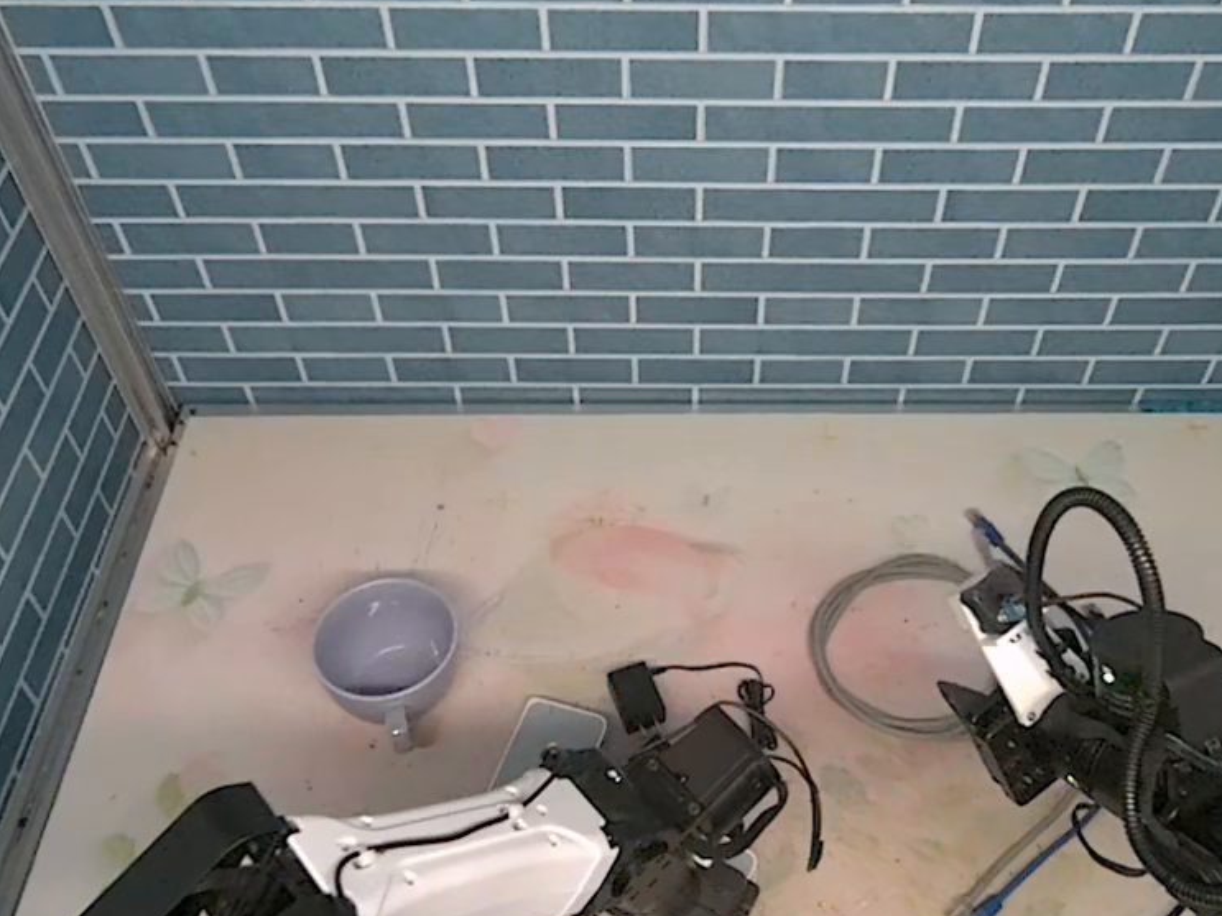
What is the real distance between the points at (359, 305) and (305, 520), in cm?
21.6
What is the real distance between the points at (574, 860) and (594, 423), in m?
0.699
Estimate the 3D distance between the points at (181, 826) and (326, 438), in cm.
79.5
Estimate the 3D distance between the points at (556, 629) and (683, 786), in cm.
40.0
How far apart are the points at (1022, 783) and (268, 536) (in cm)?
72.8
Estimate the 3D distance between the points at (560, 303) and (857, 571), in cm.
38.8
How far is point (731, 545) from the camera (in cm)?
114.0
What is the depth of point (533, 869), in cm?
58.1
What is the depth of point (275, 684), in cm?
104.0
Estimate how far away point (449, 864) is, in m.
0.534
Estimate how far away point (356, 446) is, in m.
1.231
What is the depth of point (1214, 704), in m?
0.620
